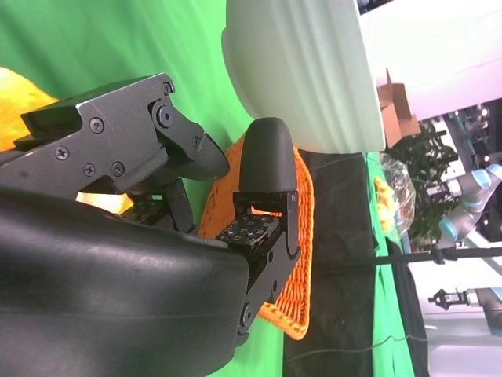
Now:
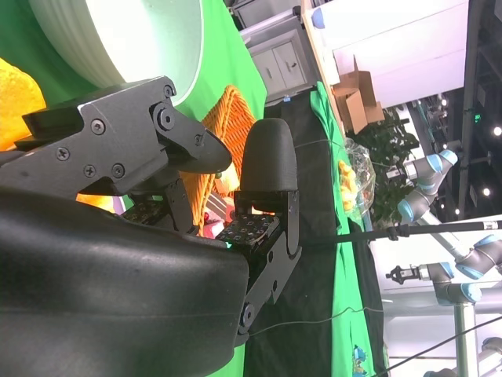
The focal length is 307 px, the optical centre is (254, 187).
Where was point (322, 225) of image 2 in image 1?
[359, 245]
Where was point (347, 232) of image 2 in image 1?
[386, 253]
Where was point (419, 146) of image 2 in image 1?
[458, 159]
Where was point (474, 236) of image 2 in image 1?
out of view
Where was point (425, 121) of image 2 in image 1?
[463, 132]
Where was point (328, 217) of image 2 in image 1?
[365, 236]
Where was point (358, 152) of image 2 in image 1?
[395, 168]
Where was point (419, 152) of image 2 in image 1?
[458, 165]
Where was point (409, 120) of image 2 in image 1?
[445, 132]
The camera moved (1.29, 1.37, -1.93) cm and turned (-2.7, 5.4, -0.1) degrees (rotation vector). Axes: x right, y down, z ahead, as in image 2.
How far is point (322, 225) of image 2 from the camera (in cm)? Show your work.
In image 1: (359, 245)
Lens distortion: small
With the camera's turn undone = (359, 245) rotated by (2.7, -5.4, 0.1) degrees = (327, 229)
Parallax in x = 327 − 322 = 5 px, too small to triangulate
Depth by eye ≈ 102.3 cm
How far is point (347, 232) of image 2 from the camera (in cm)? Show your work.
In image 1: (386, 253)
Lens distortion: small
With the camera's turn undone = (386, 253) rotated by (2.7, -5.4, 0.1) degrees = (352, 236)
Parallax in x = 352 − 347 = 5 px, too small to triangulate
Depth by eye ≈ 113.7 cm
